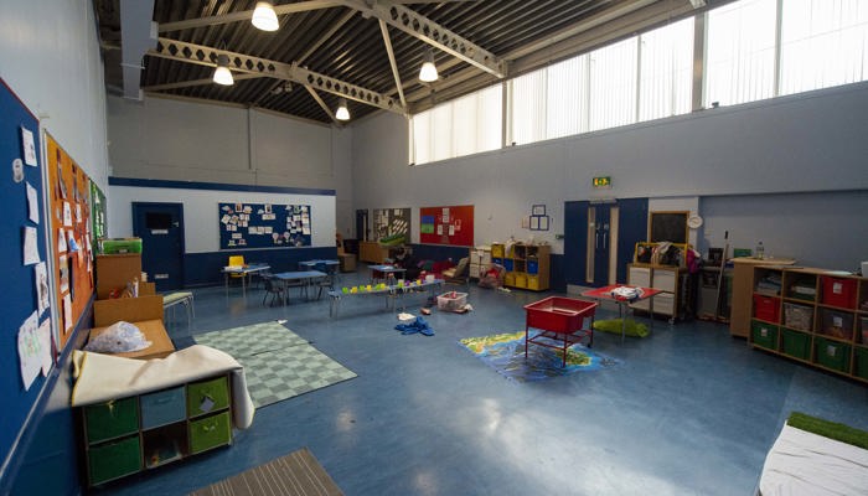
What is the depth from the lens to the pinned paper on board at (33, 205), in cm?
165.0
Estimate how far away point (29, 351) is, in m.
1.46
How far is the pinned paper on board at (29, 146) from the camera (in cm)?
163.2
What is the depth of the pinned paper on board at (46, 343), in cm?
173.3
